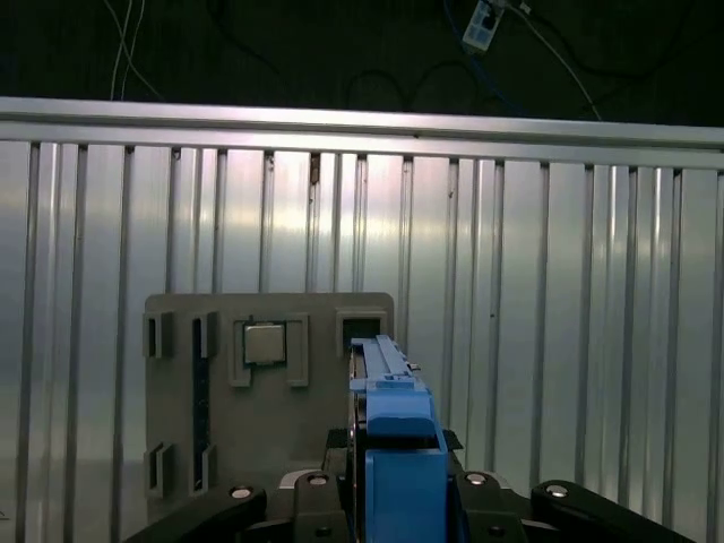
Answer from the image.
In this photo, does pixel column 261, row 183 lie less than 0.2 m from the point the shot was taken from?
no
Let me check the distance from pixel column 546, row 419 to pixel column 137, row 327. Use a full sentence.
From pixel column 546, row 419 to pixel column 137, row 327 it is 0.363 m.
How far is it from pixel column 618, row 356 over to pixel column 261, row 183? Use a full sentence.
As the crow flies, pixel column 618, row 356 to pixel column 261, row 183 is 0.346 m.
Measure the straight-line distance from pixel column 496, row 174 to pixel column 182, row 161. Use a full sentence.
The real-world distance between pixel column 496, row 174 and pixel column 182, row 161 is approximately 0.272 m.
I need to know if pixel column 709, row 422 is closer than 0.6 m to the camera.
yes
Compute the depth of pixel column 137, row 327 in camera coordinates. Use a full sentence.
The image puts pixel column 137, row 327 at a depth of 0.383 m.
